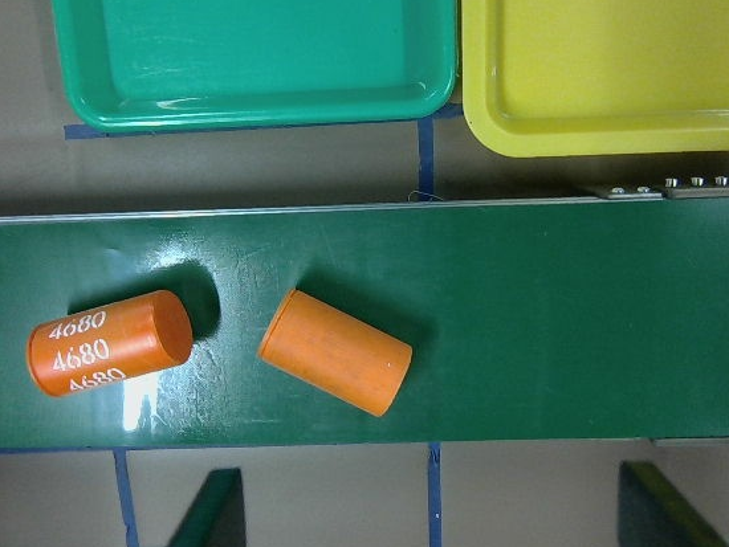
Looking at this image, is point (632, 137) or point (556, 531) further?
point (556, 531)

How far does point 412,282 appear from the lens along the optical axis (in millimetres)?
371

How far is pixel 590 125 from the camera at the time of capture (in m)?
0.39

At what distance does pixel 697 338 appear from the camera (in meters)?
0.37

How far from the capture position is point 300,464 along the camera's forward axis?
0.48 m

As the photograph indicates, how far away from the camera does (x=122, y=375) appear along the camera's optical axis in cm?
36.6

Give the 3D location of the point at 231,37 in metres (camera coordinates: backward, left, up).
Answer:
(-0.406, 0.088, 0.156)

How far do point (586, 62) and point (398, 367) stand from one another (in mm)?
232

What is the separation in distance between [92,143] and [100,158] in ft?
0.04

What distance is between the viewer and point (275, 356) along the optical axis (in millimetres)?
361

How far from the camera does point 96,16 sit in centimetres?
40.4

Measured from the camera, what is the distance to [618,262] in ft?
1.18

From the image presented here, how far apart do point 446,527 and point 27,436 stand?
30.9 centimetres

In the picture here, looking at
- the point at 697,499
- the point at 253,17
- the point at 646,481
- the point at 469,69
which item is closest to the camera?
the point at 646,481

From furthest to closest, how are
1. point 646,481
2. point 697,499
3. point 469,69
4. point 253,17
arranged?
point 697,499
point 253,17
point 469,69
point 646,481

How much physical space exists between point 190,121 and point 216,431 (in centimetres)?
20.1

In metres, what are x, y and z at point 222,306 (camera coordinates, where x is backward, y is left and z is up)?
(-0.384, 0.088, -0.020)

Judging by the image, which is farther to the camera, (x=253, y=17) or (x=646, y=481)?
(x=253, y=17)

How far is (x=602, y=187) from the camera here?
0.39 metres

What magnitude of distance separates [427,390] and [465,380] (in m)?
0.03

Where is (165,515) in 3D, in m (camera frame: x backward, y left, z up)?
(-0.501, 0.159, -0.193)

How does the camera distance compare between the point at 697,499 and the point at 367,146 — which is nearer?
the point at 367,146

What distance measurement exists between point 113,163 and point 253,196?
0.331ft
